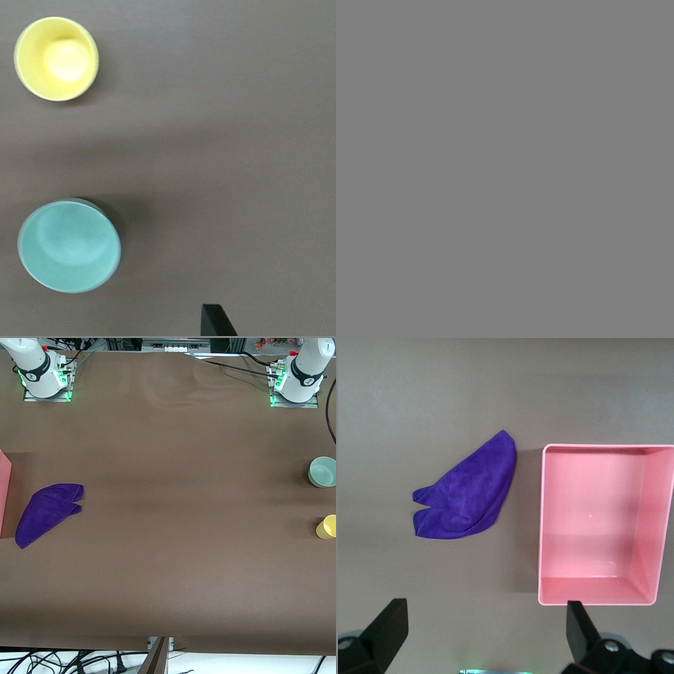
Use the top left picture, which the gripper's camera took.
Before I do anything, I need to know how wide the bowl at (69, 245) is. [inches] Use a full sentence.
From the image, the width of the bowl at (69, 245) is estimated at 4.5 inches.
